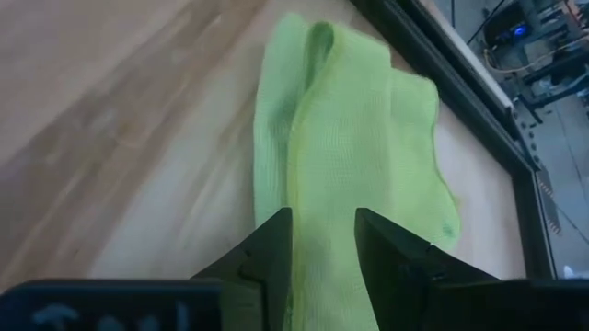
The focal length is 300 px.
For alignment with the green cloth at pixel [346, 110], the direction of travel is right.
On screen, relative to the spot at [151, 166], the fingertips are lower.
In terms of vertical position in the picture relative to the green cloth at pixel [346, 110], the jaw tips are further down.
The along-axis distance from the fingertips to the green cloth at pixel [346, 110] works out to 0.045 m.
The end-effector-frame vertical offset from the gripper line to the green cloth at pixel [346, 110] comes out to 0.031 m up.
